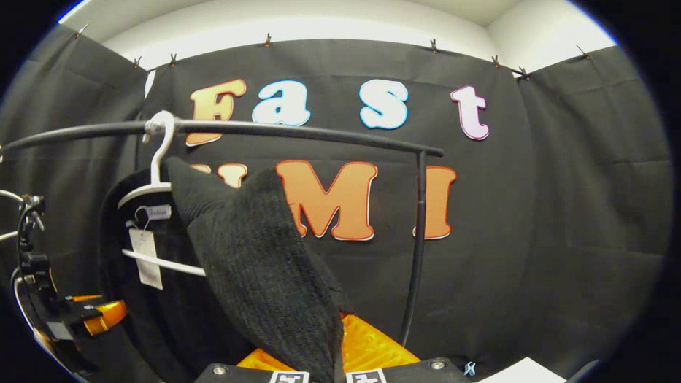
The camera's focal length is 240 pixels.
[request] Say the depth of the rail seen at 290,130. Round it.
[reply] 28cm
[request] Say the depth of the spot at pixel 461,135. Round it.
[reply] 87cm
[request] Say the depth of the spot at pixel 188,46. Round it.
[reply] 92cm
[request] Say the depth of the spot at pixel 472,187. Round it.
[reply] 86cm
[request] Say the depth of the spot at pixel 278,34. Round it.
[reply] 93cm
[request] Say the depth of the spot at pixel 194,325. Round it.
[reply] 20cm
